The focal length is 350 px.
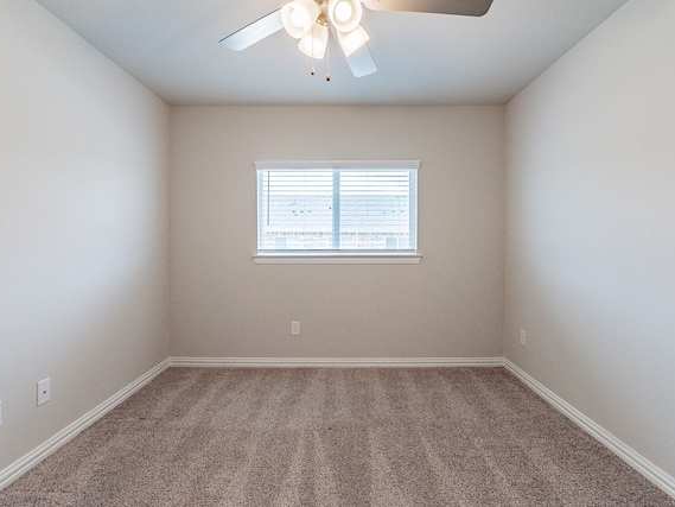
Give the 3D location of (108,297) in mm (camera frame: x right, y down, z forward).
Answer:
(-1538, 296, 2329)

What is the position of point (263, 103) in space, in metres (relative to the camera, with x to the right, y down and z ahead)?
(-0.64, -1.30, 3.05)

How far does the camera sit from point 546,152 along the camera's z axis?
254cm

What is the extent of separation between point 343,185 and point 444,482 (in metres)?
2.32

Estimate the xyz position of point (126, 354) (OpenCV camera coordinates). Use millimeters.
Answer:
(-1543, 737, 2534)

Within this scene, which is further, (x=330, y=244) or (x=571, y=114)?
(x=330, y=244)

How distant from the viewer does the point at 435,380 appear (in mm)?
2841

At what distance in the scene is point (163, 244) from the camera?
9.96 feet

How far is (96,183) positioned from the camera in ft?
7.25

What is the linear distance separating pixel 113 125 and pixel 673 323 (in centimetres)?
334

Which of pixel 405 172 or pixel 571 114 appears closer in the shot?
pixel 571 114

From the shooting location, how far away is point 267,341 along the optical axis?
3.16 metres

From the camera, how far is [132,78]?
101 inches

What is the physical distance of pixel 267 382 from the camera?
280 centimetres

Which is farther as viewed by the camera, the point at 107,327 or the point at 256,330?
the point at 256,330

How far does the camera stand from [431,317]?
316cm

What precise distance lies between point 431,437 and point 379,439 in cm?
30

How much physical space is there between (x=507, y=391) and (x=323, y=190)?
7.20ft

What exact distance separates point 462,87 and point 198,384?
3.11 metres

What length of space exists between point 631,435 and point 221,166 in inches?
131

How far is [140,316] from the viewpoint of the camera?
271 cm
